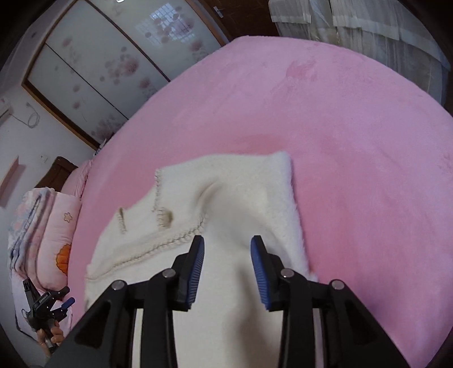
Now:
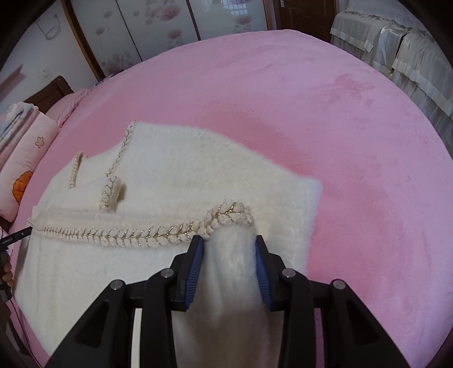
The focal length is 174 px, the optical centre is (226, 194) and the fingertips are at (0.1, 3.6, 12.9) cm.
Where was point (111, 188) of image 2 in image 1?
[163, 214]
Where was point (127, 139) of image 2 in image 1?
[158, 182]
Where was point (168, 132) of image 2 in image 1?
[186, 165]
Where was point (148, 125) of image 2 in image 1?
[170, 166]
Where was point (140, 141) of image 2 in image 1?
[169, 179]
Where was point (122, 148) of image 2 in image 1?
[157, 189]
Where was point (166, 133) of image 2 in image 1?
[185, 167]
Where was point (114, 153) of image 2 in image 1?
[152, 195]
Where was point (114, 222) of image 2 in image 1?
[175, 231]
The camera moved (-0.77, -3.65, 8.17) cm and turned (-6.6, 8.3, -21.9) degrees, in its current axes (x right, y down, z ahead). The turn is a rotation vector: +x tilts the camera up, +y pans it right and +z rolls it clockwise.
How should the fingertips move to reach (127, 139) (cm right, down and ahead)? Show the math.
Same point in image 1: (158, 182)
Lens distortion: too large to triangulate
Depth ≈ 21.0 cm
Right of the camera ≈ -14.3 cm
Down from the camera ≈ -7.9 cm
Offset = (right, down, depth) - fingertips = (-14.3, -7.9, 21.0) - (0.1, 3.6, 12.9) = (-14.4, -11.5, 8.1) cm
Between the fingers? no
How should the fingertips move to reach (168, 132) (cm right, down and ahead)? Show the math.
Same point in image 1: (186, 165)
Lens distortion: small
Corrected for the turn = (186, 165) rotated by (6.6, -8.3, 21.9) degrees = (176, 124)
Shift in x = 176 - 168 = 8 px, too small to triangulate
Depth ≈ 19.4 cm
Right of the camera ≈ -7.2 cm
Down from the camera ≈ -7.7 cm
Offset = (right, down, depth) - fingertips = (-7.2, -7.7, 19.4) - (0.1, 3.6, 12.9) = (-7.3, -11.3, 6.5) cm
Between the fingers? no
